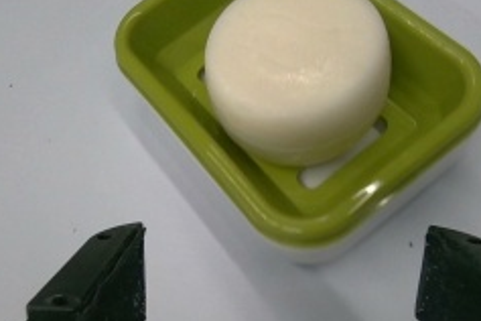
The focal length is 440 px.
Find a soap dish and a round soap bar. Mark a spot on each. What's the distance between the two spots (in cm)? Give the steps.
Soap dish: at (427, 76), depth ≈ 16.0 cm
Round soap bar: at (299, 61), depth ≈ 14.3 cm
Gap across the image ≈ 4.9 cm
Depth gap = 16.0 − 14.3 = 1.7 cm
Total distance = √(gap across the image² + depth gap²) = √(4.9² + 1.7²) = 5.2 cm
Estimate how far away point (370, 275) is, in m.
0.16
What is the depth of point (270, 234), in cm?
14.3
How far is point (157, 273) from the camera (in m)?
0.18
